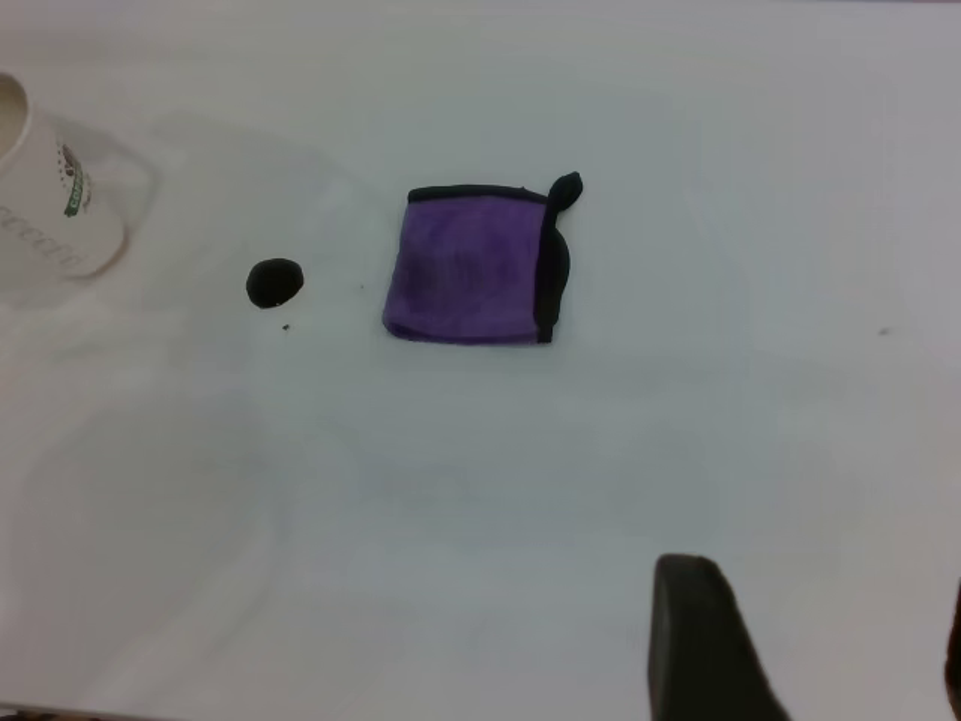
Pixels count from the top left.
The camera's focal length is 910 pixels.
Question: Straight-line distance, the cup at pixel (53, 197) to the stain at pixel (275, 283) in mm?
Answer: 141 millimetres

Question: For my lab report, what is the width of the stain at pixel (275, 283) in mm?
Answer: 38 millimetres

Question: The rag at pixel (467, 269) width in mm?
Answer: 114 millimetres

